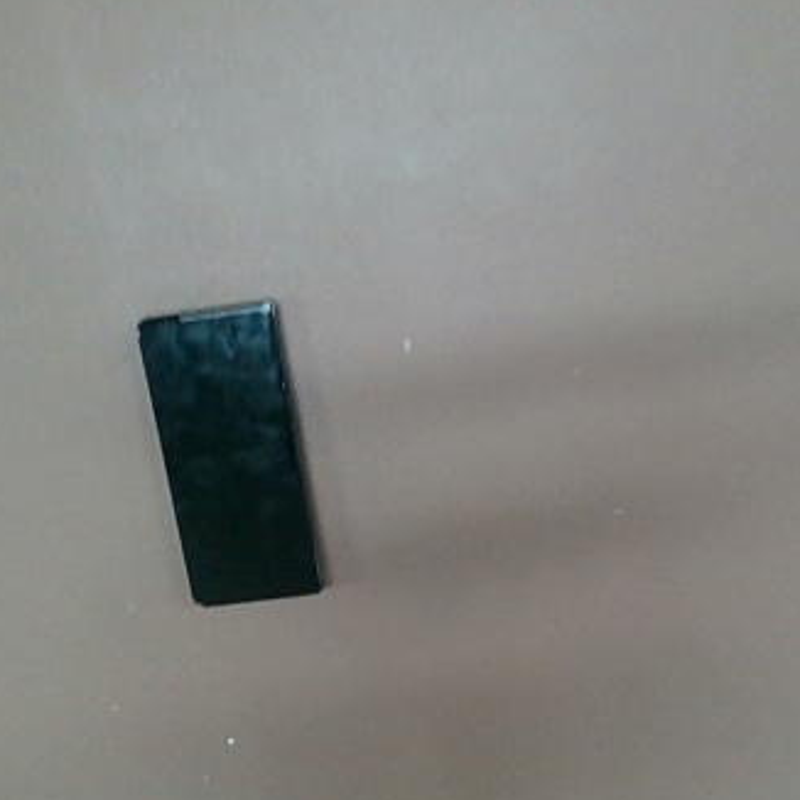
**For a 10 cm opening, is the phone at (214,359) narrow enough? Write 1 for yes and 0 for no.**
1

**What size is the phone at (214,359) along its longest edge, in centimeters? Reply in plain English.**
Looks like 15.6 cm.

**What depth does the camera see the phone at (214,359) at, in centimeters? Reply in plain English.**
That's 48.5 cm.

